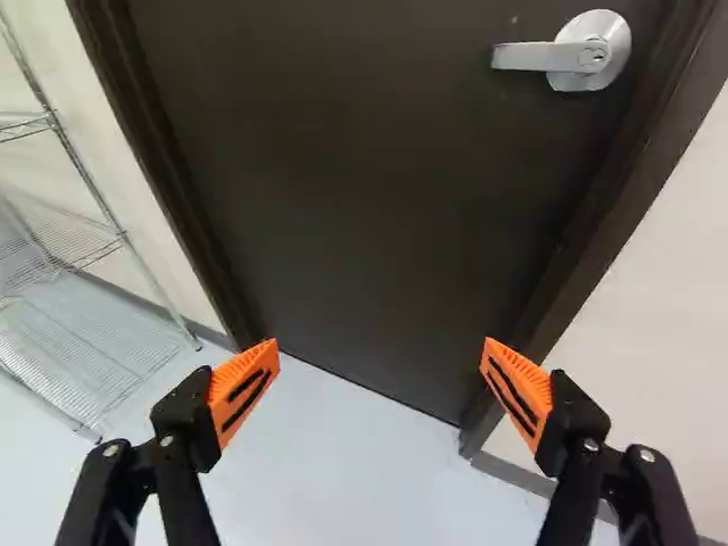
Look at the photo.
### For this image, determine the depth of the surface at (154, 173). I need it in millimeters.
Close to 599 millimeters.

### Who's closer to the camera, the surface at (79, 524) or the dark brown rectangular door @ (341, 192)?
The closer one is the surface at (79, 524).

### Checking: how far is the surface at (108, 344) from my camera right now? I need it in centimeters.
The surface at (108, 344) sits about 118.4 centimeters away.

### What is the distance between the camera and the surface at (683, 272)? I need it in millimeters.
Depth: 354 millimeters.

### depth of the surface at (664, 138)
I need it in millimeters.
Looks like 266 millimeters.

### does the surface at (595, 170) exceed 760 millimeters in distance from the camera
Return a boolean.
False

